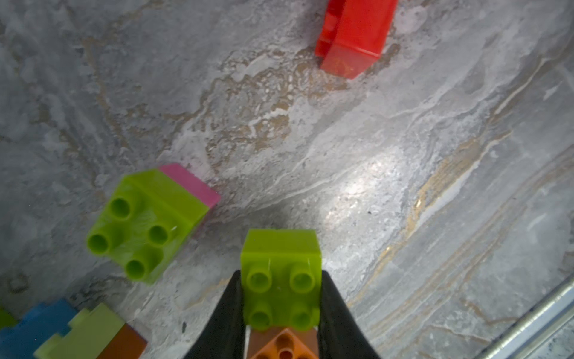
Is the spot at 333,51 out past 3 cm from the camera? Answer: yes
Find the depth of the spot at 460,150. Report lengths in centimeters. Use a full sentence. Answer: The depth of the spot at 460,150 is 11 cm.
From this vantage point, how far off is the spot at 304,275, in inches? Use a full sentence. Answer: From the lens, the spot at 304,275 is about 3 in away.
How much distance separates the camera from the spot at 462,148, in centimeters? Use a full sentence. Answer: The distance between the lens and the spot at 462,148 is 11 cm.
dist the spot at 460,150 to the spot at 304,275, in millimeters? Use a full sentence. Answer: The spot at 460,150 and the spot at 304,275 are 109 mm apart.
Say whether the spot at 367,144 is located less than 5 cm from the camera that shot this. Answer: no
